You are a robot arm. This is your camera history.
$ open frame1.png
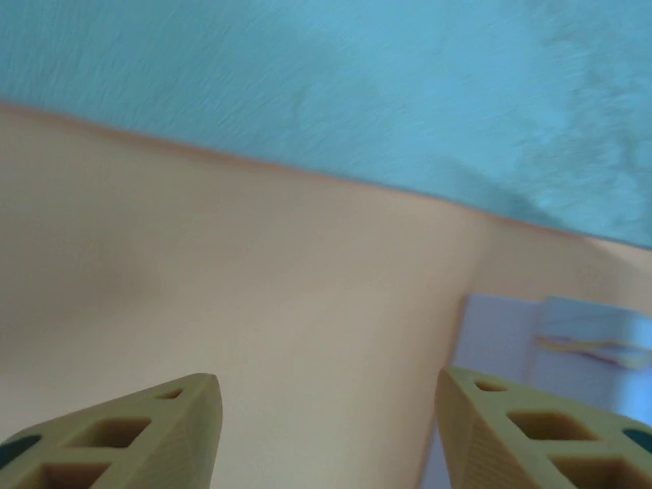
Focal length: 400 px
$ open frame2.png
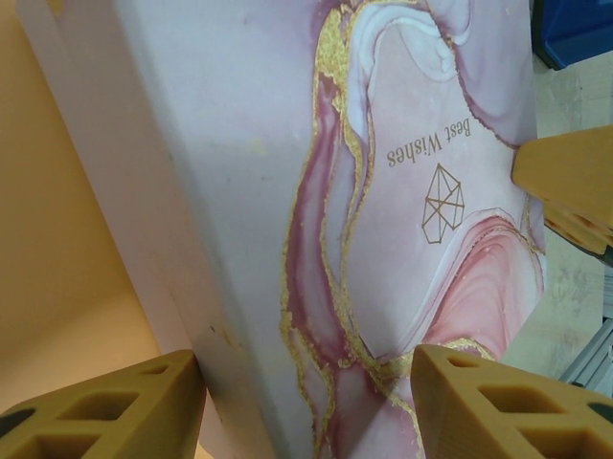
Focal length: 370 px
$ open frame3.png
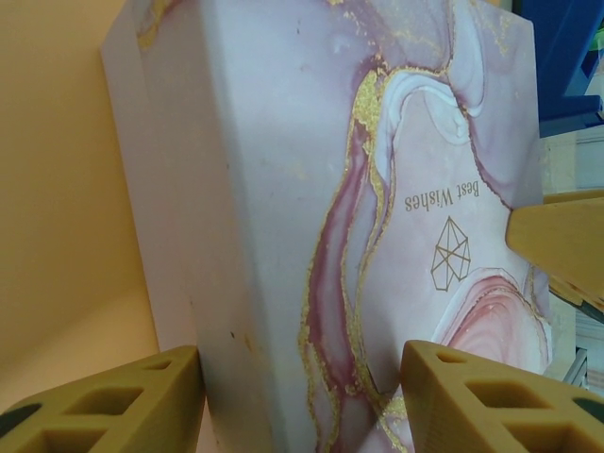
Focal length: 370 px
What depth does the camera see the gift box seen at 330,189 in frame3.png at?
around 7.6 centimeters
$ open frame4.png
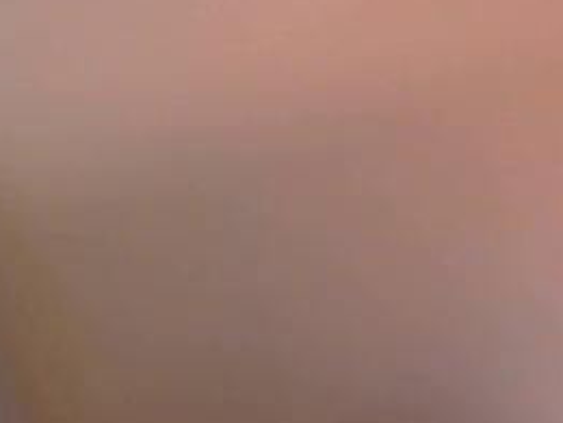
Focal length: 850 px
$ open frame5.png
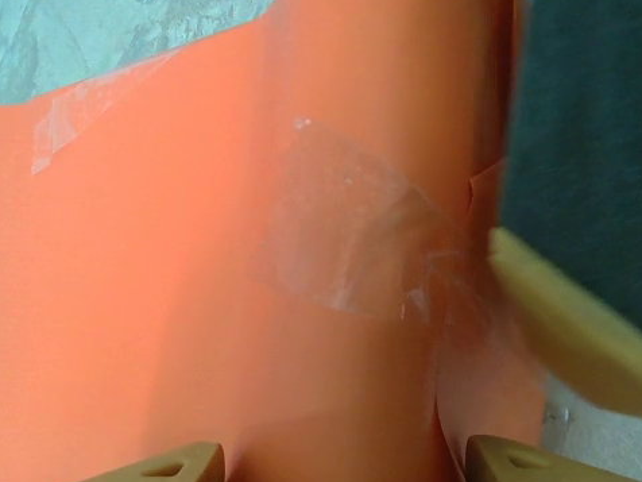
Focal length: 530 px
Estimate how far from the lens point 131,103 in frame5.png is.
around 13.7 centimeters
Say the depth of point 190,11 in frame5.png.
around 26.6 centimeters
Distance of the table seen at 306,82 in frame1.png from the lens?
around 14.4 centimeters
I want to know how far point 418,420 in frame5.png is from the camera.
around 7.3 centimeters
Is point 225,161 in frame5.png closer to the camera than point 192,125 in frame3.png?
nope
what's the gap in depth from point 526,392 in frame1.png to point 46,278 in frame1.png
around 3.1 centimeters
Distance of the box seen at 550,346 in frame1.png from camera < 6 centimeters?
nope
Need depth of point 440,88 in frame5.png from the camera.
around 7.9 centimeters
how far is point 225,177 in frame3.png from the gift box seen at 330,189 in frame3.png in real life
around 2.3 centimeters
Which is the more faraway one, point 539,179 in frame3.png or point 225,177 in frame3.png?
point 539,179 in frame3.png
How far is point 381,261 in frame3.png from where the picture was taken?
around 8.8 centimeters
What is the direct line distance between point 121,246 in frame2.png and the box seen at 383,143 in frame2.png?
around 7.4 centimeters
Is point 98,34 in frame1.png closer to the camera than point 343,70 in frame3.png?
nope
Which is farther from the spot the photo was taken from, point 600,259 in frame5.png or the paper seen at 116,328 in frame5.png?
the paper seen at 116,328 in frame5.png
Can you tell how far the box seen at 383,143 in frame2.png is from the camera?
around 8.6 centimeters
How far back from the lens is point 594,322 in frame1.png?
around 12.7 centimeters
